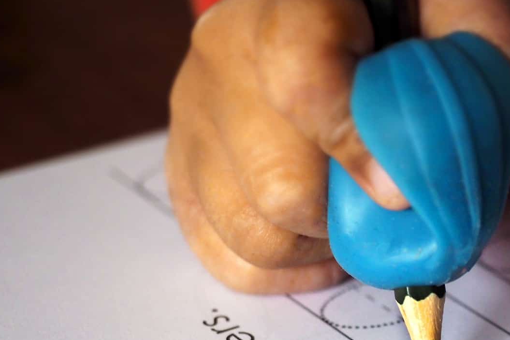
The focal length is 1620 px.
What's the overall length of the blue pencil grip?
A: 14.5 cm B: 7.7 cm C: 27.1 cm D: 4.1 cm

D

